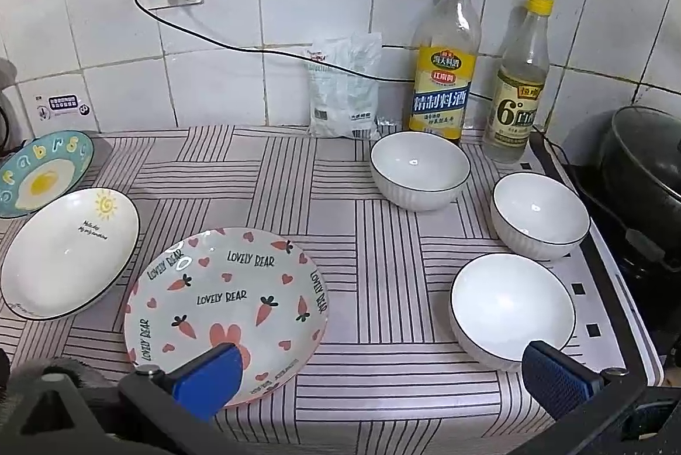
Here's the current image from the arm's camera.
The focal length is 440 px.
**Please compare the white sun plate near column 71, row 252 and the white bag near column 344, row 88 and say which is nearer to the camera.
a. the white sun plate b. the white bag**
a

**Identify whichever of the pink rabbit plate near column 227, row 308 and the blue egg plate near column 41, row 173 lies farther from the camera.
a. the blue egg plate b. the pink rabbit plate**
a

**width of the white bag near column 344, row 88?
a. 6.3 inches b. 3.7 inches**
b

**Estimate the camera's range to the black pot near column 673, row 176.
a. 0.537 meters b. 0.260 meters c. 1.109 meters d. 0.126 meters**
a

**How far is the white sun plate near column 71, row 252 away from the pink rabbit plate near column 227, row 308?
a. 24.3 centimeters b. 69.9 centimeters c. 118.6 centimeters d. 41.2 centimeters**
a

